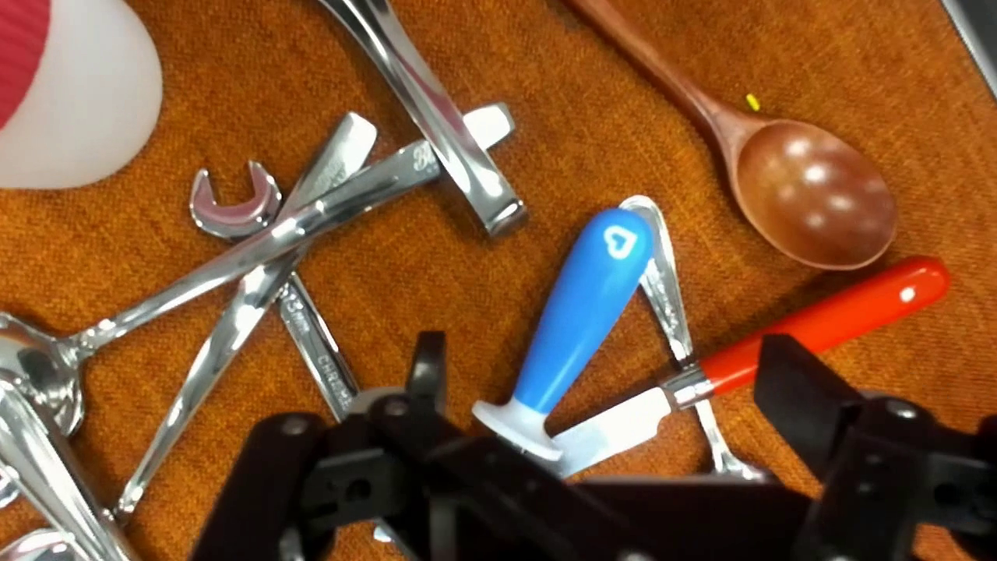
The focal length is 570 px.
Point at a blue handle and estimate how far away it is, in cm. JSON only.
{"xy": [604, 267], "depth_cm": 19.5}
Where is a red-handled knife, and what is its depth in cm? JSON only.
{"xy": [888, 297], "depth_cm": 20.2}
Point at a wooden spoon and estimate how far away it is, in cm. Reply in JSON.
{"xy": [812, 193], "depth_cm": 20.3}
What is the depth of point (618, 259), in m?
0.20
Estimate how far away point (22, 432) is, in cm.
17.6
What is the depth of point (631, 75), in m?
0.20
